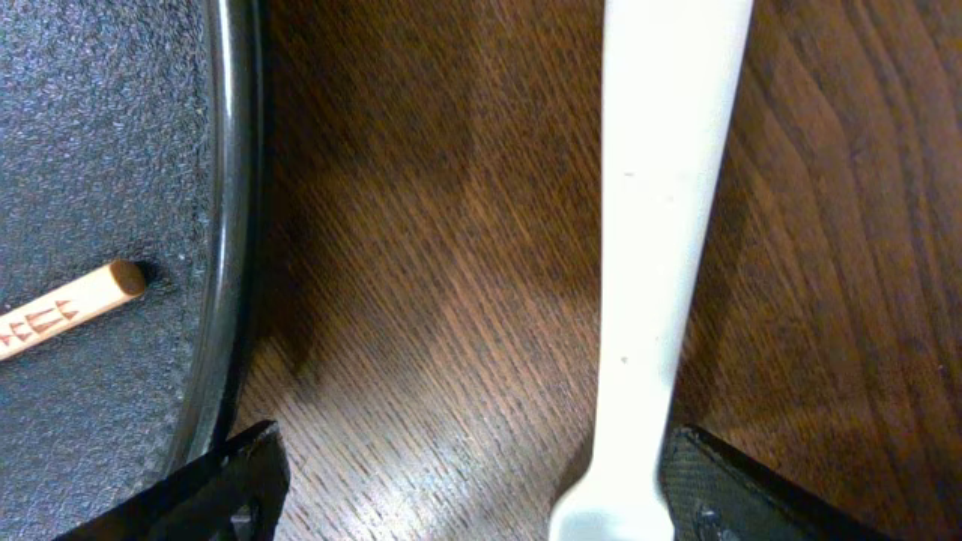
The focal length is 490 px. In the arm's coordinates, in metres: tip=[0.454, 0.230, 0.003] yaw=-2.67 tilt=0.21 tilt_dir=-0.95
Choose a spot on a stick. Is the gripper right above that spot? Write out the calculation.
Stick: pixel (98, 292)
Spot straight below the gripper: (477, 418)
Offset right in the image ≈ -0.074 m
Offset up in the image ≈ 0.030 m
Image right, in the arm's axes = (cos(yaw), sin(yaw)) = (cos(-2.67), sin(-2.67)) = (-0.891, -0.454)
Image up, in the arm's axes = (-sin(yaw), cos(yaw)) = (0.454, -0.891)
Move = offset right × image right + offset up × image up = -0.074 × (-0.891, -0.454) + 0.030 × (0.454, -0.891) = (0.080, 0.007) m
Target = tip + move = (0.454, 0.230) + (0.080, 0.007) = (0.534, 0.237) m
Length of the move = √(0.080² + 0.007²) = 0.080 m
Lined up (within 0.02 m)? 0.080 ≥ 0.02, so no
